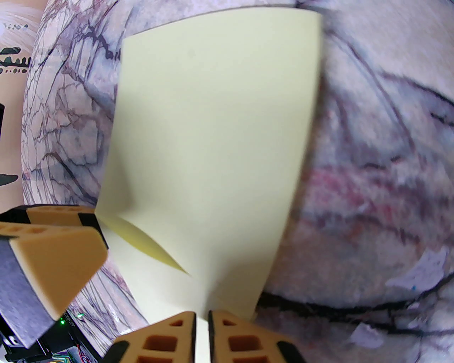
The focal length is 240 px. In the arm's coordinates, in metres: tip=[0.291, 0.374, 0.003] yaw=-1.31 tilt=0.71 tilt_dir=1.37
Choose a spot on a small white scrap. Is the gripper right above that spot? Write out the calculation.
Small white scrap: at (366, 337)
Spot straight below the gripper: (212, 300)
Offset right in the picture ≈ 0.066 m
Offset up in the picture ≈ 0.003 m
Picture right, in the arm's axes = (cos(yaw), sin(yaw)) = (cos(-1.31), sin(-1.31)) = (0.258, -0.966)
Picture up, in the arm's axes = (-sin(yaw), cos(yaw)) = (0.966, 0.258)
Move = offset right · picture right + offset up · picture up = 0.066 · (0.258, -0.966) + 0.003 · (0.966, 0.258) = (0.020, -0.063) m
Target = tip + move = (0.291, 0.374) + (0.020, -0.063) = (0.311, 0.311) m
Length of the move = √(0.020² + (-0.063)²) = 0.066 m
Lined up (within 0.02 m)? 0.066 ≥ 0.02, so no
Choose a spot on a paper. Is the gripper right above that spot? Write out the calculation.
Paper: at (213, 111)
Spot straight below the gripper: (212, 300)
Offset right in the picture ≈ 0.001 m
Offset up in the picture ≈ 0.074 m
Picture right, in the arm's axes = (cos(yaw), sin(yaw)) = (cos(-1.31), sin(-1.31)) = (0.258, -0.966)
Picture up, in the arm's axes = (-sin(yaw), cos(yaw)) = (0.966, 0.258)
Move = offset right · picture right + offset up · picture up = 0.001 · (0.258, -0.966) + 0.074 · (0.966, 0.258) = (0.072, 0.018) m
Target = tip + move = (0.291, 0.374) + (0.072, 0.018) = (0.363, 0.392) m
Length of the move = √(0.072² + 0.018²) = 0.074 m
Lined up (within 0.02 m)? 0.074 ≥ 0.02, so no
